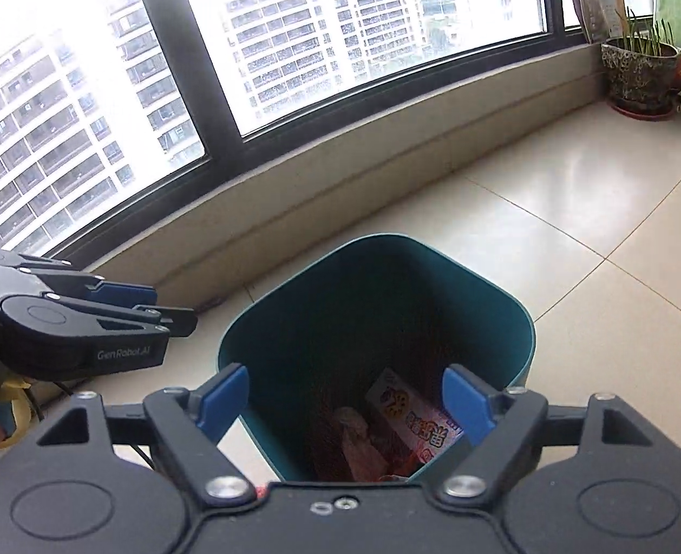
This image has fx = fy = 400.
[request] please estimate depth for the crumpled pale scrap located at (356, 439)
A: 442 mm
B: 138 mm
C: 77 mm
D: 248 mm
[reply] A
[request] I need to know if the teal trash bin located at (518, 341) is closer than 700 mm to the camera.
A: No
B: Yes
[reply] B
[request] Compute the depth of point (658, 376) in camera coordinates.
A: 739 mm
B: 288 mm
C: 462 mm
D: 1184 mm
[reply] C
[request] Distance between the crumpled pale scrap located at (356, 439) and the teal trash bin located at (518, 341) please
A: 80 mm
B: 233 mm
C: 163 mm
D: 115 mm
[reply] B
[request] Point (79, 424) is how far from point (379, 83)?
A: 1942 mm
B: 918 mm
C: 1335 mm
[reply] B
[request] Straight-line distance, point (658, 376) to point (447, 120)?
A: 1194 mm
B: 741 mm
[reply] B
